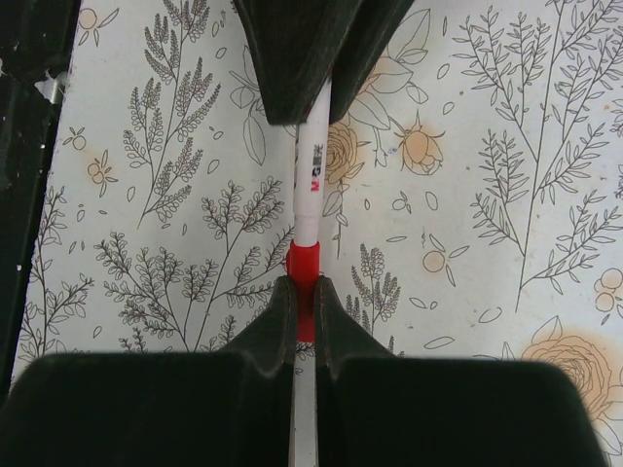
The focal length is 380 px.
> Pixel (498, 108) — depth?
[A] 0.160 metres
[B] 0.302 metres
A
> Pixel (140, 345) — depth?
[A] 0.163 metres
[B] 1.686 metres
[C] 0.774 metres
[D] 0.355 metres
A
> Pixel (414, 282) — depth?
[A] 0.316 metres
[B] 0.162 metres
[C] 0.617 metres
B
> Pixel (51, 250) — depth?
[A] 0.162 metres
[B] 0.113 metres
A
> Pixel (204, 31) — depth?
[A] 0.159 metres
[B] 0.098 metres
A
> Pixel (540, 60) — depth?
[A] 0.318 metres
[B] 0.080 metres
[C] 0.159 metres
C
